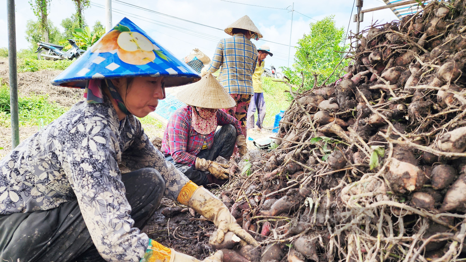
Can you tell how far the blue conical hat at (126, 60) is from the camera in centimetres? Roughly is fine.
~97 cm

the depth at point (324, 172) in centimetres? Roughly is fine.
~108 cm

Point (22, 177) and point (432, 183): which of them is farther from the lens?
point (22, 177)

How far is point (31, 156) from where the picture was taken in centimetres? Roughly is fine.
~104 cm

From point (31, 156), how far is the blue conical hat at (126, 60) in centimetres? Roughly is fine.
~44 cm

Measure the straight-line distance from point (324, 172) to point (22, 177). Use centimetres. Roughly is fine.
~98 cm

